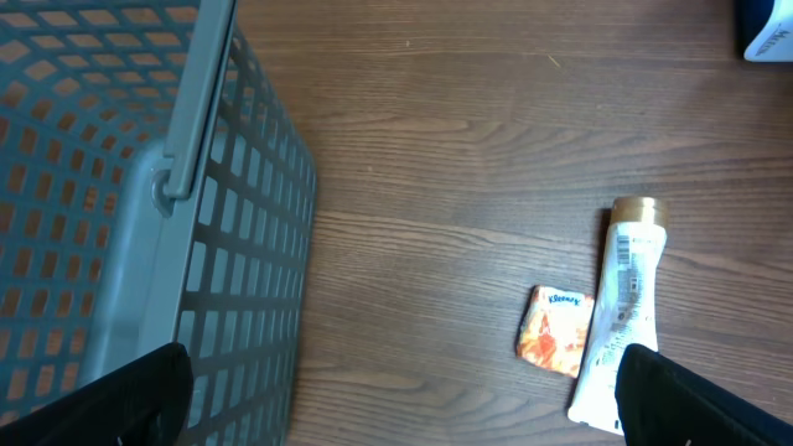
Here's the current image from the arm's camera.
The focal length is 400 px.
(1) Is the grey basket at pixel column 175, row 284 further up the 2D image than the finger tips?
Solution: Yes.
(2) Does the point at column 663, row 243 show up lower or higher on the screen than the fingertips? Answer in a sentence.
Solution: In the shot, the point at column 663, row 243 appears higher than the fingertips.
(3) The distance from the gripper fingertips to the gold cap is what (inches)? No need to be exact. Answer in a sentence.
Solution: I'd put it at 14 inches.
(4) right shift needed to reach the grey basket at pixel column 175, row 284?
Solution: no
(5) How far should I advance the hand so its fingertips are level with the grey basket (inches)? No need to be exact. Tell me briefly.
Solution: 3 inches forward.
